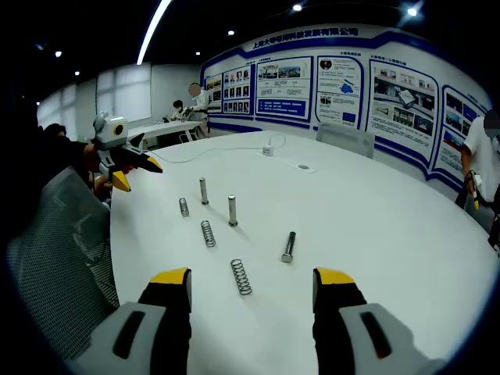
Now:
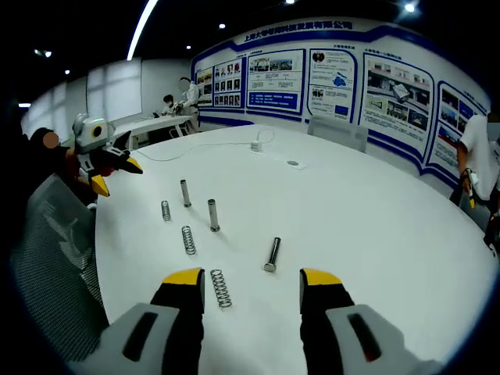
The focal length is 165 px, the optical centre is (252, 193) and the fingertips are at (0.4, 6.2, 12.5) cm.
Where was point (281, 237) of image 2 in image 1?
[296, 232]
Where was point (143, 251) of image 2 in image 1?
[161, 244]
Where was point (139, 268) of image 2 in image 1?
[156, 260]
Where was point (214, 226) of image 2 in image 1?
[232, 222]
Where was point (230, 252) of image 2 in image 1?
[247, 245]
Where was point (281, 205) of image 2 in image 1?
[294, 204]
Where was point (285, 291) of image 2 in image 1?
[299, 285]
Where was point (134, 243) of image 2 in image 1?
[152, 236]
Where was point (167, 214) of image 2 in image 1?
[185, 210]
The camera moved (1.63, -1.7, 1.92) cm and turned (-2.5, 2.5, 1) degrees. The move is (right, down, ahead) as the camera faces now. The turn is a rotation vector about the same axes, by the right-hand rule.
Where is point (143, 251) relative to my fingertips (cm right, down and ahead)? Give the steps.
In image 1: (161, 244)
Lens distortion: too large to triangulate
Depth ~ 21.0 cm
Right of the camera ~ -17.5 cm
Down from the camera ~ 9.4 cm
Offset = (right, down, depth) - fingertips = (-17.5, 9.4, 21.0) - (0.4, 6.2, 12.5) = (-17.9, 3.2, 8.5) cm
Between the fingers? no
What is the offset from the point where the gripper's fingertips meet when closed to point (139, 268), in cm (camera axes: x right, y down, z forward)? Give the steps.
In image 1: (156, 260)
Lens distortion: too large to triangulate
Depth ~ 18.4 cm
Right of the camera ~ -16.9 cm
Down from the camera ~ 11.2 cm
Offset = (right, down, depth) - fingertips = (-16.9, 11.2, 18.4) - (0.4, 6.2, 12.5) = (-17.3, 5.0, 5.9) cm
Between the fingers? no
